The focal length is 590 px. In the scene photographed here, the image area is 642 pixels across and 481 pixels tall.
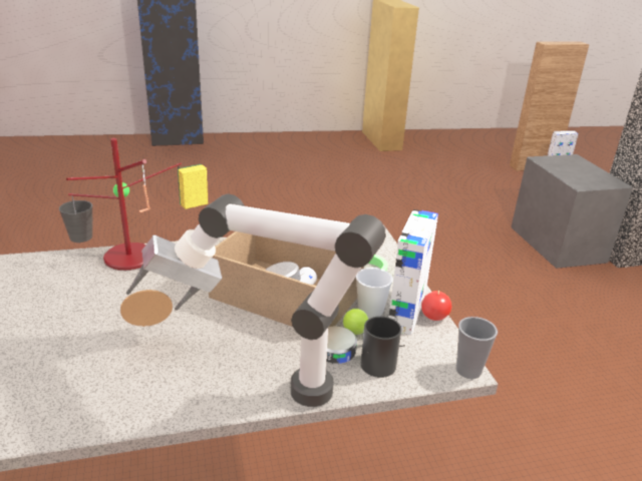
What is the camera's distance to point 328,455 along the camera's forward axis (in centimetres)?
193.4

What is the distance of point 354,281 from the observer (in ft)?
4.36

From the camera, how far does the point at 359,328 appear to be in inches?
48.45

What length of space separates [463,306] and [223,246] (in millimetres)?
1656

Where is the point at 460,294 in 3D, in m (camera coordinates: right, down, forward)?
(0.667, 0.256, 2.801)

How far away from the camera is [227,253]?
1.37 metres

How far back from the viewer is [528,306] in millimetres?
2738

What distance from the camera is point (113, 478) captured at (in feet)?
5.97

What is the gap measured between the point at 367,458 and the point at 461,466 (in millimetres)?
308

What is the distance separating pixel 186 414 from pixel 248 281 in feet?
1.09

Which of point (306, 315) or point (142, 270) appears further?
point (142, 270)

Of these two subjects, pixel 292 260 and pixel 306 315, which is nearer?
pixel 306 315

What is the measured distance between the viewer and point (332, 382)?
42.64 inches

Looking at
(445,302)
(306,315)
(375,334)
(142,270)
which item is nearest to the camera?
(306,315)

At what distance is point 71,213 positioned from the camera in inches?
56.08

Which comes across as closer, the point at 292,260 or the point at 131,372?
the point at 131,372

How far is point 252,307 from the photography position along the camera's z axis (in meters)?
1.30

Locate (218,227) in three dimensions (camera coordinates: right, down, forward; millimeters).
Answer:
(-185, -23, 1057)

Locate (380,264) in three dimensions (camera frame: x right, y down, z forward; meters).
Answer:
(0.152, 0.060, 1.497)

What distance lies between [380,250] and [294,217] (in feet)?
2.14

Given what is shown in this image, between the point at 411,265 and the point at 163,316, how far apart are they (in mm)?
519

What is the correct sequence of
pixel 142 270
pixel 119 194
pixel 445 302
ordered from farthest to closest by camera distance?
pixel 119 194, pixel 445 302, pixel 142 270

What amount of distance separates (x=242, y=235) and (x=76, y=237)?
16.70 inches
